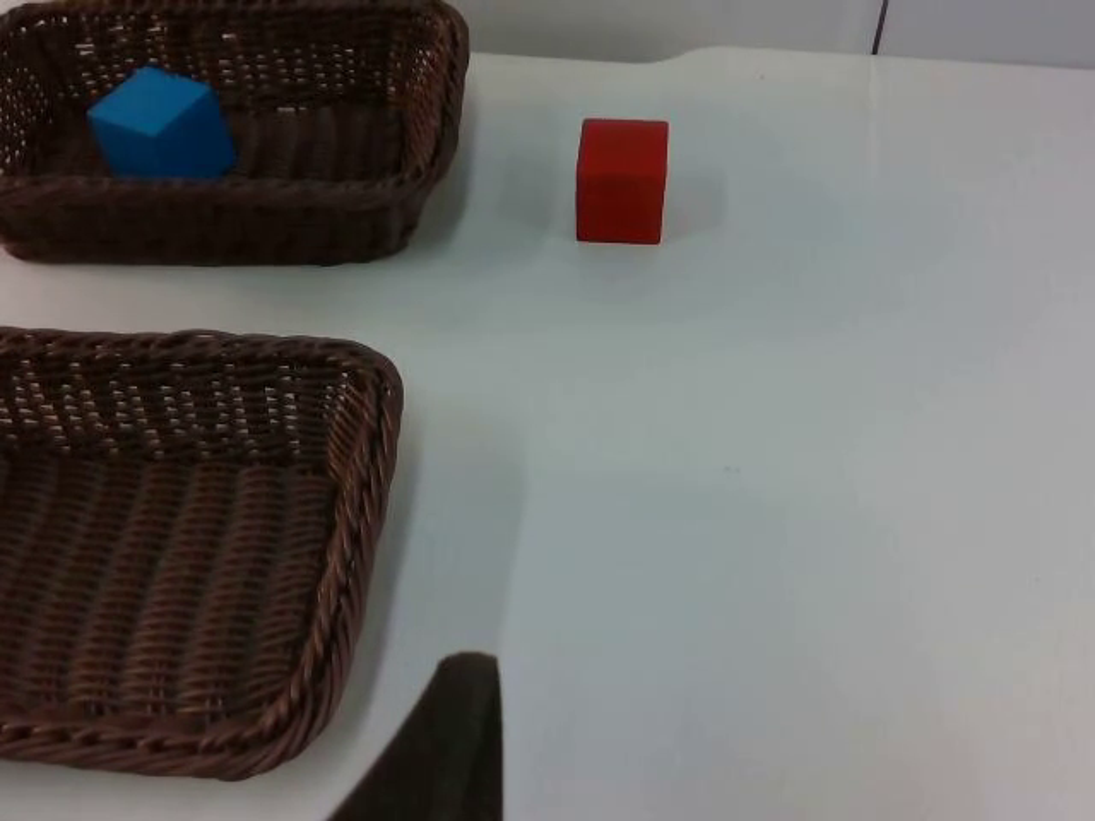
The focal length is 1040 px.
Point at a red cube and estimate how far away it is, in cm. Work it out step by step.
Pixel: (621, 177)
Opposite edges: (618, 244), (624, 121)
Span in pixels = sqrt((624 - 618)^2 + (244 - 121)^2) = 123 px
Physical span: about 6.7 cm
Depth = focal length * physical span / span in pixels = 1040 * 6.7 / 123 = 56.7 cm
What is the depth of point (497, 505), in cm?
48.1
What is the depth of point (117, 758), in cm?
34.8
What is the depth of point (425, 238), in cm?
60.6
